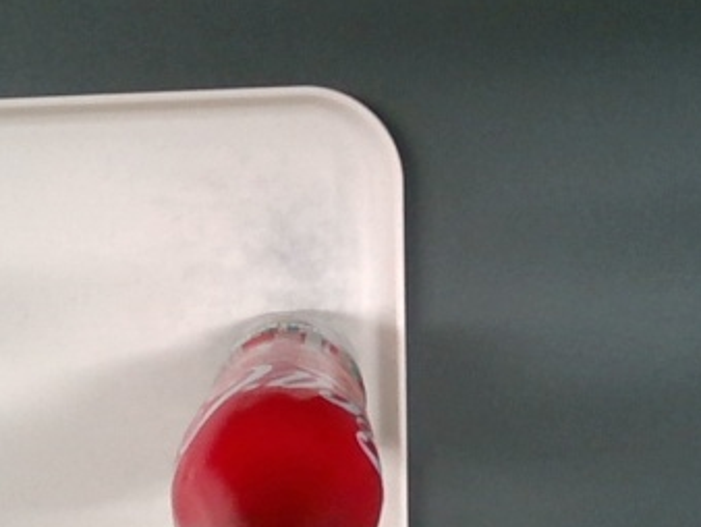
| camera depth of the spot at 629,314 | 31.1 cm |
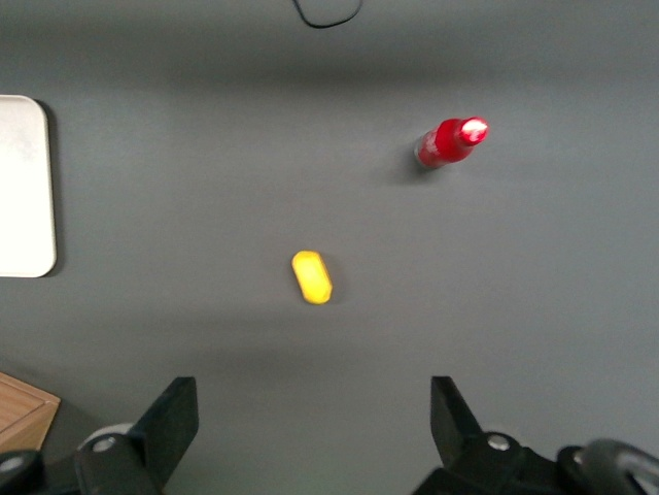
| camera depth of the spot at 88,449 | 9.6 cm |
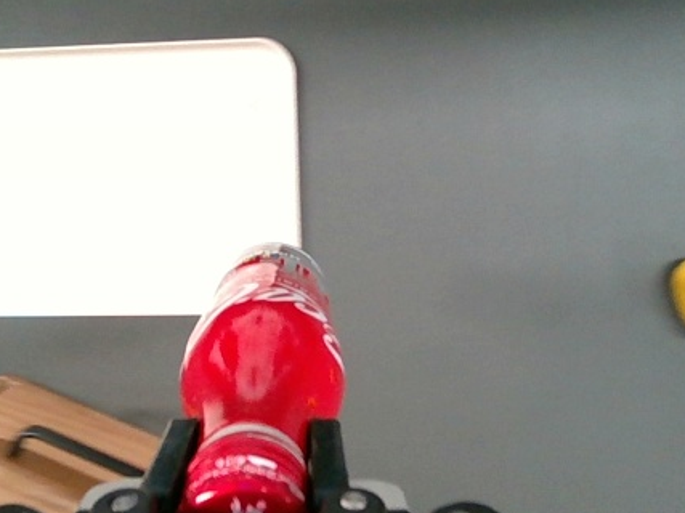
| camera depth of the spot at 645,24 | 59.0 cm |
